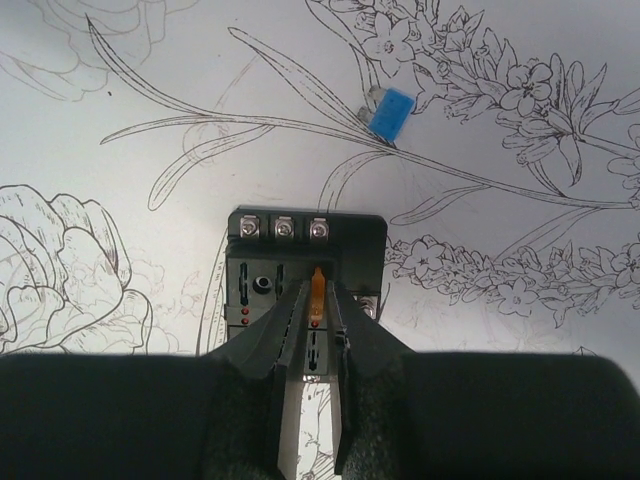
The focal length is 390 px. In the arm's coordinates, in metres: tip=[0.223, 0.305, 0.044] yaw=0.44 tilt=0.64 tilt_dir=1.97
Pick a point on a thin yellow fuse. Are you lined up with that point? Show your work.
Thin yellow fuse: at (318, 280)
Where the gripper would land if lowered vertically: (308, 282)
Offset right in the picture ≈ 0.004 m
Offset up in the picture ≈ 0.000 m
Picture right, in the arm's axes = (cos(yaw), sin(yaw)) = (cos(0.44), sin(0.44)) = (0.905, 0.426)
Picture up, in the arm's axes = (-sin(yaw), cos(yaw)) = (-0.426, 0.905)
Move = offset right × picture right + offset up × picture up = 0.004 × (0.905, 0.426) + 0.000 × (-0.426, 0.905) = (0.004, 0.002) m
Target = tip + move = (0.223, 0.305) + (0.004, 0.002) = (0.227, 0.307) m
Length of the move = √(0.004² + 0.002²) = 0.004 m
Lined up (within 0.02 m)? 0.004 < 0.02, so yes
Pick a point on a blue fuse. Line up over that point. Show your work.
Blue fuse: at (385, 122)
Where the gripper would land if lowered vertically: (308, 282)
Offset right in the picture ≈ 0.033 m
Offset up in the picture ≈ 0.062 m
Picture right, in the arm's axes = (cos(yaw), sin(yaw)) = (cos(0.44), sin(0.44)) = (0.905, 0.426)
Picture up, in the arm's axes = (-sin(yaw), cos(yaw)) = (-0.426, 0.905)
Move = offset right × picture right + offset up × picture up = 0.033 × (0.905, 0.426) + 0.062 × (-0.426, 0.905) = (0.003, 0.070) m
Target = tip + move = (0.223, 0.305) + (0.003, 0.070) = (0.226, 0.375) m
Length of the move = √(0.003² + 0.070²) = 0.070 m
Already lined up (within 0.02 m)? 0.070 ≥ 0.02, so no
